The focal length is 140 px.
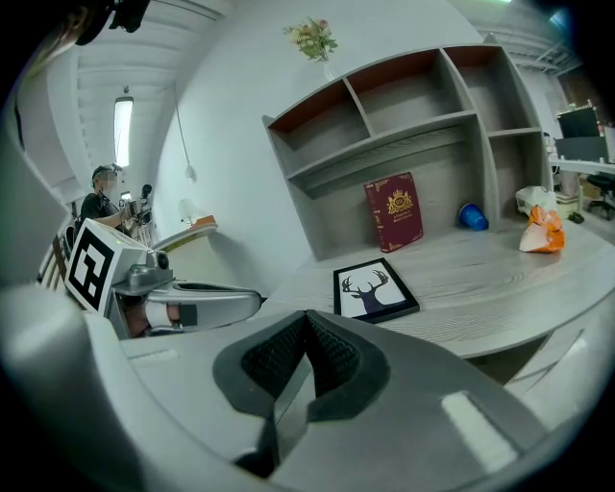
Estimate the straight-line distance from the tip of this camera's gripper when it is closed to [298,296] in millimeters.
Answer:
296

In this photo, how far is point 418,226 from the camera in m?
0.412

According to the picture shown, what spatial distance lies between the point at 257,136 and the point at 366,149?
0.539 meters

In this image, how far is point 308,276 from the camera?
480mm

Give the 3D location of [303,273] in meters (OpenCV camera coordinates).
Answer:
(-0.019, 0.111, 0.512)

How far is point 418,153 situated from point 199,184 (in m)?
1.435

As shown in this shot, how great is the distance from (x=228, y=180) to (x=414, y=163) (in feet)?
3.201

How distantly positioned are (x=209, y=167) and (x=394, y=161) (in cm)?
113.0

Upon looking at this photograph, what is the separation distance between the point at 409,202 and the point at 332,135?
0.360 meters

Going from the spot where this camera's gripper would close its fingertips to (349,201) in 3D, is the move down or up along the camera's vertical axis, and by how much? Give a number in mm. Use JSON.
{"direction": "up", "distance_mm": 212}

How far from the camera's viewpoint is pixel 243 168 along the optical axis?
72.6 cm

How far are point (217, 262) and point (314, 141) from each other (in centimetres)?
76.8

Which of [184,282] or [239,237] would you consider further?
[239,237]

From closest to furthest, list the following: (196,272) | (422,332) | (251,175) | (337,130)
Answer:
(422,332) → (337,130) → (196,272) → (251,175)

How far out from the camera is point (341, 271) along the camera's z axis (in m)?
0.409

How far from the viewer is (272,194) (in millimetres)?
704

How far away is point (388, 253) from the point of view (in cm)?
42.4

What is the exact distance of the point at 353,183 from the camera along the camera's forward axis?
50.8 cm

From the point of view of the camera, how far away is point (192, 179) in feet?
3.400

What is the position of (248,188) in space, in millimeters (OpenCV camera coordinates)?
(-342, -304, 765)

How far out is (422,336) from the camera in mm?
159

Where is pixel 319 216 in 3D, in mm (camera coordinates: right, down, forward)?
(48, -112, 627)

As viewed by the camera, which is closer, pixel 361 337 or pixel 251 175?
pixel 361 337

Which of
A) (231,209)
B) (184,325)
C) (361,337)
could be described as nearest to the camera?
(361,337)

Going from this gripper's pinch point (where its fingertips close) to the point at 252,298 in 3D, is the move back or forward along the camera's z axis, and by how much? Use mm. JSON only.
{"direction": "forward", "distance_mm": 21}

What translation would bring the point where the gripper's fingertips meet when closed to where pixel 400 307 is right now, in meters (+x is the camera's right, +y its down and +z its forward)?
(0.168, 0.061, 0.112)

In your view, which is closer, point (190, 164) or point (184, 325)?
point (184, 325)
